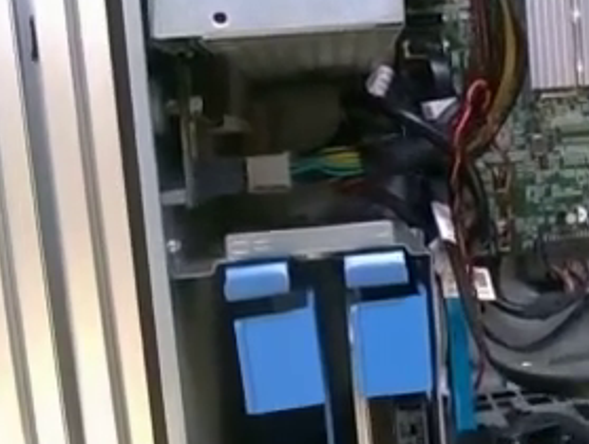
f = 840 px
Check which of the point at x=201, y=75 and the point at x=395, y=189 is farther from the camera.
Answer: The point at x=395, y=189
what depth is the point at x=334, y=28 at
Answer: 0.212 meters
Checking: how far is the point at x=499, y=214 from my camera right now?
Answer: 0.357 meters
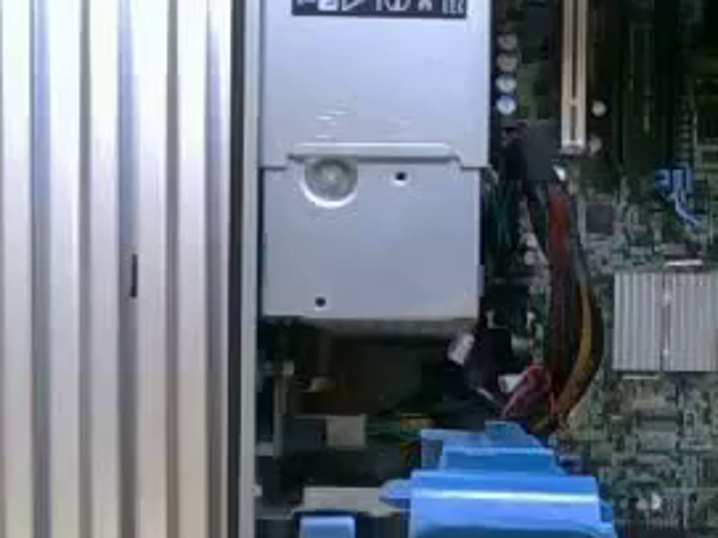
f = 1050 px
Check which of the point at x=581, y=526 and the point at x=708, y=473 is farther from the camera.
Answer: The point at x=708, y=473
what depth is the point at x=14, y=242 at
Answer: 0.467 meters
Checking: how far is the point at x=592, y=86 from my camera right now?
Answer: 0.453 meters
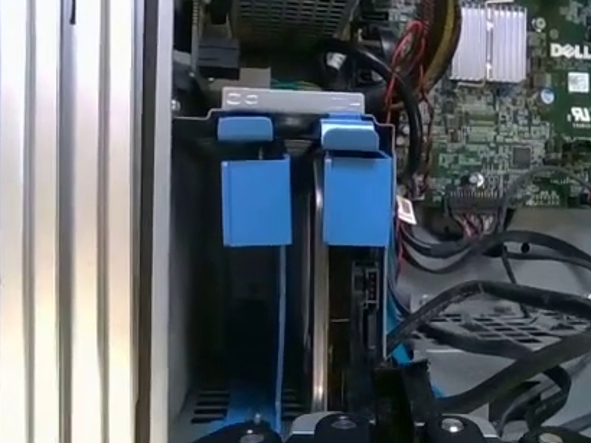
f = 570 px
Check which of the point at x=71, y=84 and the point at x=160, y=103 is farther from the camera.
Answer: The point at x=71, y=84
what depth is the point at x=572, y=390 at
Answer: 0.245 meters
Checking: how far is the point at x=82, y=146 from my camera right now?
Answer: 0.314 meters
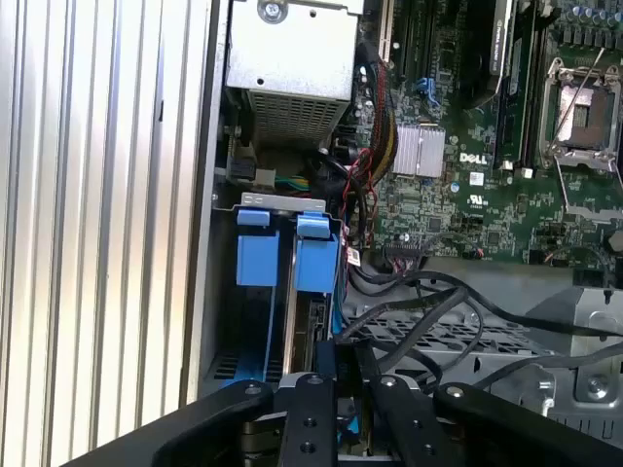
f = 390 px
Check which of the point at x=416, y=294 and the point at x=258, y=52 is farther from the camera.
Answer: The point at x=416, y=294
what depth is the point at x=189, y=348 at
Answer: 0.190 meters
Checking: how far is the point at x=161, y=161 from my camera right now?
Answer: 0.336 meters
